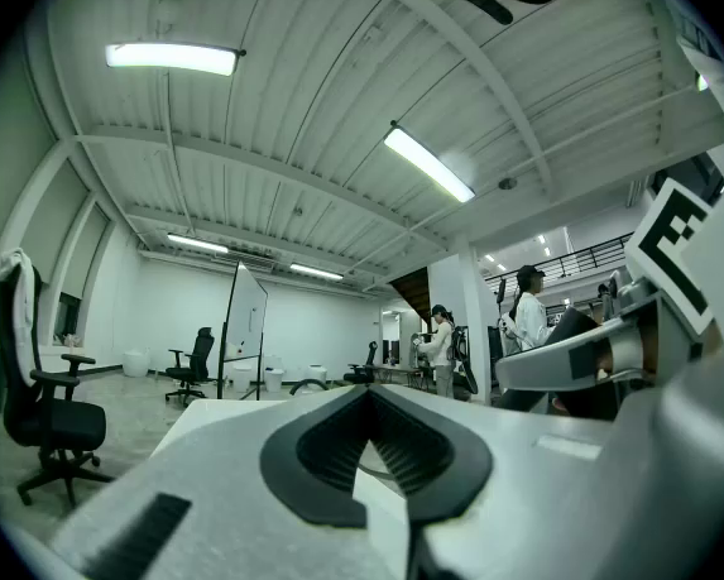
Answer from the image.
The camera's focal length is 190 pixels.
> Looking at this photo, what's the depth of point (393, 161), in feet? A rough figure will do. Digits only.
6
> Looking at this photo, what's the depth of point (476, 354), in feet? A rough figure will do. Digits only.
8
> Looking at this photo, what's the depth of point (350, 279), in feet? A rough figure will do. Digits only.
17
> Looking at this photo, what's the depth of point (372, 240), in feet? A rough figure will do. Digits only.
11
